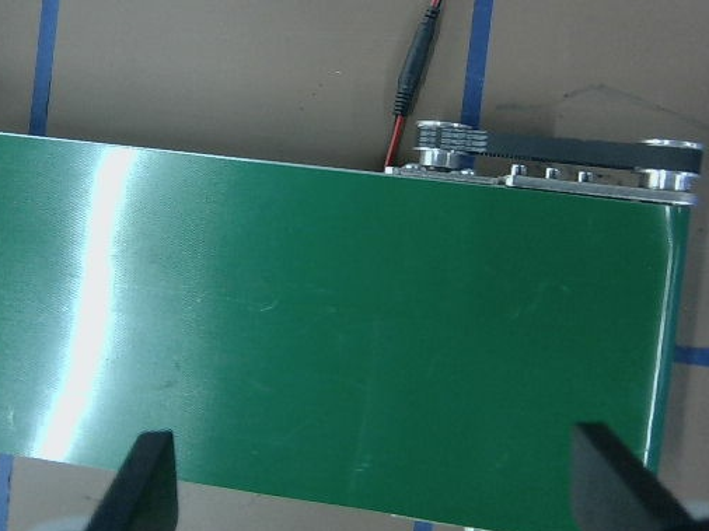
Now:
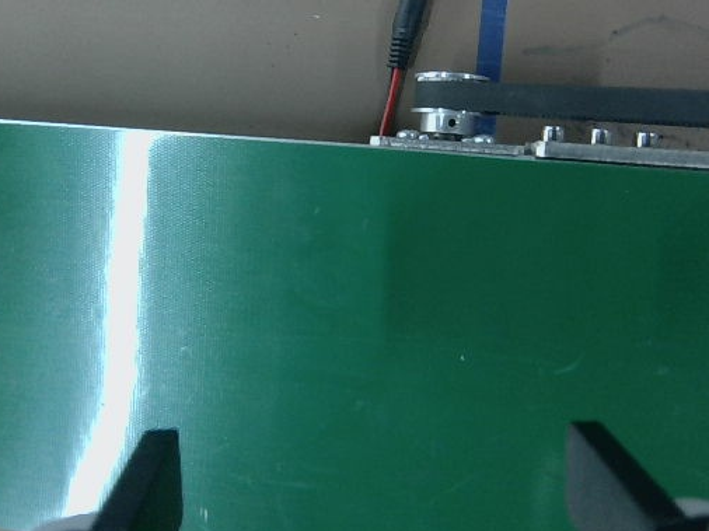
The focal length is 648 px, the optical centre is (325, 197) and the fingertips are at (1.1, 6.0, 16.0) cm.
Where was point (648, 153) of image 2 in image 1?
[585, 186]
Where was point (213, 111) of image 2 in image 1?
[252, 141]
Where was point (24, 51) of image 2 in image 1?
[97, 87]
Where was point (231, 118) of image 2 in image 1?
[267, 147]
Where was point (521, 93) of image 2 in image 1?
[497, 139]
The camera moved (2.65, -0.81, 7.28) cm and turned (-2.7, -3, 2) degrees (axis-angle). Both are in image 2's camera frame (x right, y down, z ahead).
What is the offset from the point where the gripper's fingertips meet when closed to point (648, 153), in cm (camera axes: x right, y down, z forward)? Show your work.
Match in image 1: (585, 186)
Lens distortion: small
Without the rotation = (585, 186) rotated by (2.7, 3, -2) degrees = (625, 145)
Disparity in x = 625 - 648 = -23 px
Pixels from centre = 625 - 325 = 300 px
Depth = (focal length * move right - pixels from centre * move ahead) / disparity = (648 * 2.65 - 300 * 7.28) / (-23) = (1717.2 - 2184) / (-23) = -466.8 / (-23) = 20.3 cm
Right of the camera = (x - centre x) * depth / focal length = (648 - 325) * 20.3 / 648 = 10.1 cm
Down from the camera = (y - centre y) * depth / focal length = (153 - 197) * 20.3 / 648 = -1.4 cm
From the fingertips = (right, down, depth) - fingertips = (10.1, -1.4, 20.3) - (1.1, 6.0, 16.0) = (9.0, -7.4, 4.3) cm
Between the fingers? no
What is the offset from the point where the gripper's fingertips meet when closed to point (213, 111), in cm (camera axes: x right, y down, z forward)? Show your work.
Match in image 1: (252, 141)
Lens distortion: small
Without the rotation = (252, 141) rotated by (2.7, 3, -2) degrees = (283, 112)
Disparity in x = 283 - 213 = 70 px
Pixels from centre = 283 - 325 = -42 px
Depth = (focal length * move right - pixels from centre * move ahead) / disparity = (648 * 2.65 - (-42) * 7.28) / 70 = (1717.2 - (-305.76)) / 70 = 2022.96 / 70 = 28.9 cm
Right of the camera = (x - centre x) * depth / focal length = (213 - 325) * 28.9 / 648 = -5.0 cm
Down from the camera = (y - centre y) * depth / focal length = (111 - 197) * 28.9 / 648 = -3.8 cm
From the fingertips = (right, down, depth) - fingertips = (-5.0, -3.8, 28.9) - (1.1, 6.0, 16.0) = (-6.1, -9.8, 12.9) cm
Between the fingers? no
